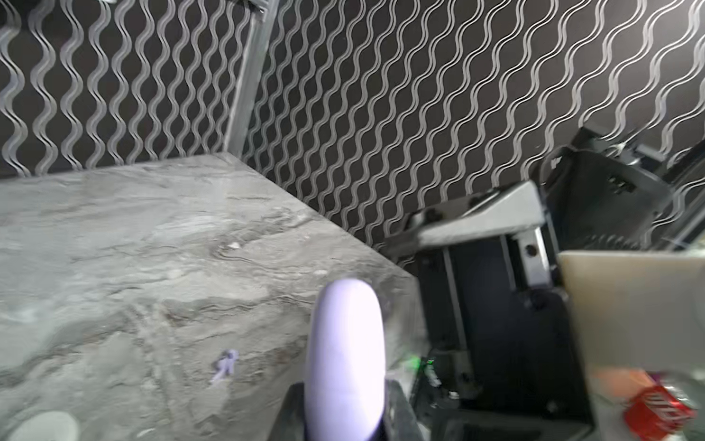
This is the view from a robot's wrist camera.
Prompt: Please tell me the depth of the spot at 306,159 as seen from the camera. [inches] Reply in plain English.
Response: Seen from the camera, the spot at 306,159 lies at a depth of 35.5 inches.

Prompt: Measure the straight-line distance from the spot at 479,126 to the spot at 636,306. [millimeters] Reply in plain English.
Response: The 3D distance between the spot at 479,126 and the spot at 636,306 comes to 624 millimeters.

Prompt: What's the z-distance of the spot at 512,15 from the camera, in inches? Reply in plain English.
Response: The z-distance from the camera to the spot at 512,15 is 24.4 inches.

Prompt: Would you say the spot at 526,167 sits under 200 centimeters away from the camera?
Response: Yes

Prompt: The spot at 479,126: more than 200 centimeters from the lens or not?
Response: No

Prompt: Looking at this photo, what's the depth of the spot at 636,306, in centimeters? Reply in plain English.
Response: Along the camera's viewing axis, the spot at 636,306 is 13.1 centimeters out.

